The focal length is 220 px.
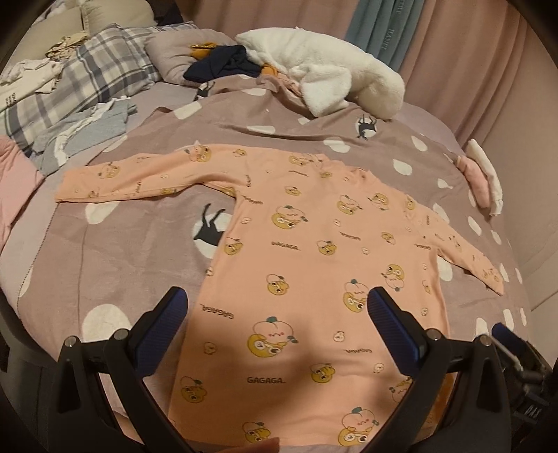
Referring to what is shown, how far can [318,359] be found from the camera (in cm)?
17.9

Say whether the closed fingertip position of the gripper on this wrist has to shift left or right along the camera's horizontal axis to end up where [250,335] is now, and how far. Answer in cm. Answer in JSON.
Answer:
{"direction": "left", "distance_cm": 2.7}

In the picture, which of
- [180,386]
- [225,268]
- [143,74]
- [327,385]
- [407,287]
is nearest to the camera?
[180,386]

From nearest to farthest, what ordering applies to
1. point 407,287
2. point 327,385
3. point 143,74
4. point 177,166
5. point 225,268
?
point 327,385 → point 225,268 → point 407,287 → point 177,166 → point 143,74

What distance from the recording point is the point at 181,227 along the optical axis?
0.799 ft

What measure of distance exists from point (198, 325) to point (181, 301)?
0.095 metres

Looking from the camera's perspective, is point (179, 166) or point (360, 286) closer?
point (360, 286)

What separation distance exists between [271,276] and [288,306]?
1.53 inches

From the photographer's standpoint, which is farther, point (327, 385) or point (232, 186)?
point (232, 186)

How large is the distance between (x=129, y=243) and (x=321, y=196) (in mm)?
285

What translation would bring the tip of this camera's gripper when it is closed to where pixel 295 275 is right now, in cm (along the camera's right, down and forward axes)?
(1.8, 1.8, 10.6)

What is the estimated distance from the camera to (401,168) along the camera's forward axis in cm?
49.3

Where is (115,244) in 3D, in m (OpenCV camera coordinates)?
(-0.199, 0.020, 0.203)

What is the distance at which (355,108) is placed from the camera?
21.68 inches

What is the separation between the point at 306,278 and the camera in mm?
237

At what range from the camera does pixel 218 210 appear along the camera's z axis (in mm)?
275

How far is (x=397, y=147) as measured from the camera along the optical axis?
540mm

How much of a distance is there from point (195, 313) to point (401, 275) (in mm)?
277

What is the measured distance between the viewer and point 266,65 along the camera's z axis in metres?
0.526

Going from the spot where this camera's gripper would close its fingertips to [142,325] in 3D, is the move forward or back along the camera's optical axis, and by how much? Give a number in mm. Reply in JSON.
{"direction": "back", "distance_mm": 63}

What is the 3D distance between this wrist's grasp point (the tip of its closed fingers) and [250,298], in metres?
0.090

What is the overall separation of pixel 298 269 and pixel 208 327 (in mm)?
119

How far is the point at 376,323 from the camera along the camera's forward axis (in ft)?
0.311

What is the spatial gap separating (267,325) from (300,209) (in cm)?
16.9

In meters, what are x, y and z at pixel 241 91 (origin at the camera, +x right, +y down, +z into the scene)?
(-0.100, -0.359, 0.476)

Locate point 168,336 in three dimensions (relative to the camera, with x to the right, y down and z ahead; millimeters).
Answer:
(-52, 51, 81)
